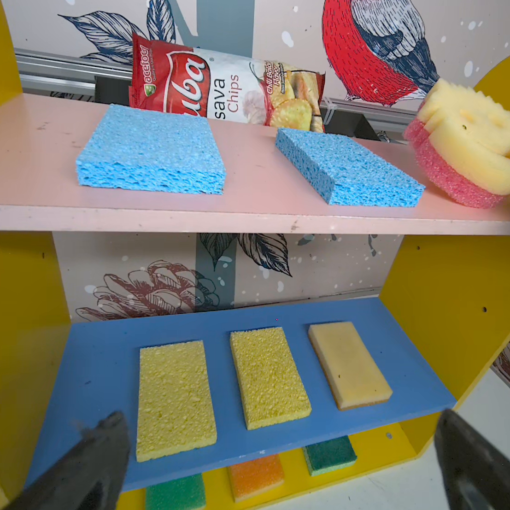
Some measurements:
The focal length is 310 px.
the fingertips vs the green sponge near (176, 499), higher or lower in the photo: higher
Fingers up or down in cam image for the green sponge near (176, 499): down
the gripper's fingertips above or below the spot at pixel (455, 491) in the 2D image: above
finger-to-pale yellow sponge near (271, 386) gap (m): 0.299
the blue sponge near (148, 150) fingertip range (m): 0.159
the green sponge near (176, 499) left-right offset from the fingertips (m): 0.123 to the left
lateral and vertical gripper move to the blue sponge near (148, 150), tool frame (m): 0.076 to the left / 0.052 up
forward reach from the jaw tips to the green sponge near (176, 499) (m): 0.147
